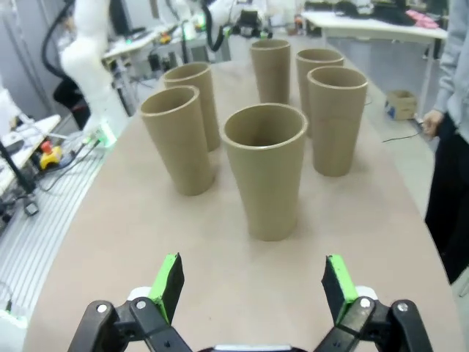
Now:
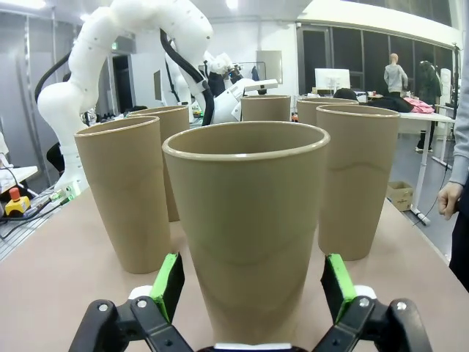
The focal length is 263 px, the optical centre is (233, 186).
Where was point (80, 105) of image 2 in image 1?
[99, 56]
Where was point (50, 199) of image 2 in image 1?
[83, 143]
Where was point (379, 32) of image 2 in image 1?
out of view
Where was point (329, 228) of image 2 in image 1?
[320, 155]
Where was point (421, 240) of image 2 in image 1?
[392, 164]
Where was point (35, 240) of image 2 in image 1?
[98, 185]
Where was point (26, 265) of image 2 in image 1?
[99, 208]
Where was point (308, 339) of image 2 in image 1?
[307, 229]
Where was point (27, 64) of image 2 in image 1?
[16, 17]
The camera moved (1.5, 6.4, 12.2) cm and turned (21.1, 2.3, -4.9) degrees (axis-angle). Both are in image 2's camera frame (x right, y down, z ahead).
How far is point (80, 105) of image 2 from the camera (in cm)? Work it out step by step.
Same point in image 1: (99, 56)
Lens distortion: too large to triangulate
Depth ≈ 65.6 cm
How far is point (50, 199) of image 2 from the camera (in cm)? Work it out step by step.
Same point in image 1: (83, 143)
Lens distortion: too large to triangulate
Depth ≈ 69.3 cm
